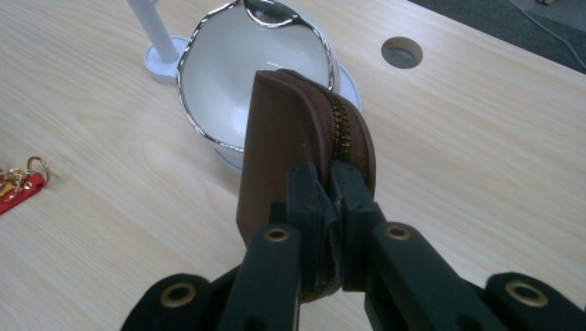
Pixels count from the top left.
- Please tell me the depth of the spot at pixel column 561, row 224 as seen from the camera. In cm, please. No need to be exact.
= 27
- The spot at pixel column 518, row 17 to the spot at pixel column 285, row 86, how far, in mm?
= 1716
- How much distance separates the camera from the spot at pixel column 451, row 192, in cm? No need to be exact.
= 28
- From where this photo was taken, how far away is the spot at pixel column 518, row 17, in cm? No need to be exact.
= 135
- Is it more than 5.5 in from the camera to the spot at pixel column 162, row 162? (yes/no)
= yes
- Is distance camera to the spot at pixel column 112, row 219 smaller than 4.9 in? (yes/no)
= no
